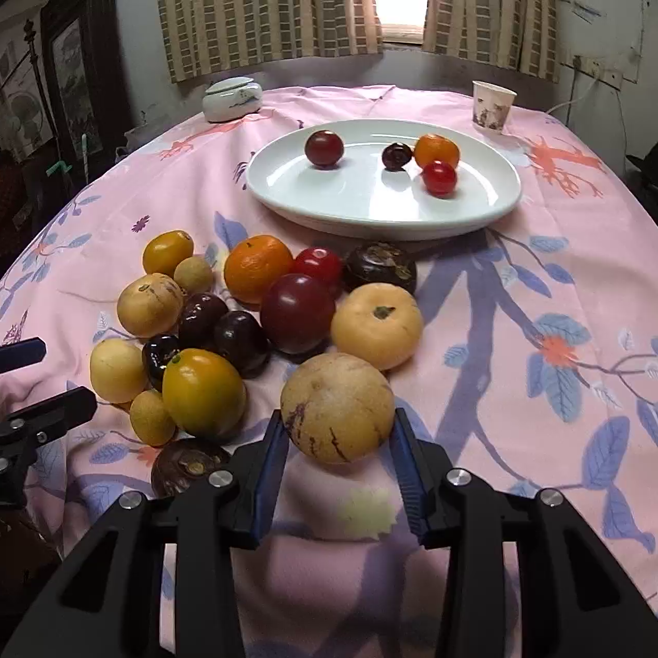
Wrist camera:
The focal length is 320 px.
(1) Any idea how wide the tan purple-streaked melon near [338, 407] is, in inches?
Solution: 1.5 inches.
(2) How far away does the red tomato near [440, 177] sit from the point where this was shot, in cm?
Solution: 23.8 centimeters.
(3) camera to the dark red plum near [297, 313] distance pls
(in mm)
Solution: 152 millimeters.
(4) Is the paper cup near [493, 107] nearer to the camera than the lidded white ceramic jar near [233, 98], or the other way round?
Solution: The paper cup.
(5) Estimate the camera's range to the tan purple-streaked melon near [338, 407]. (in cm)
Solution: 9.8 centimeters.
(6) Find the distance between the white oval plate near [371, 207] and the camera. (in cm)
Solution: 24.7 centimeters.
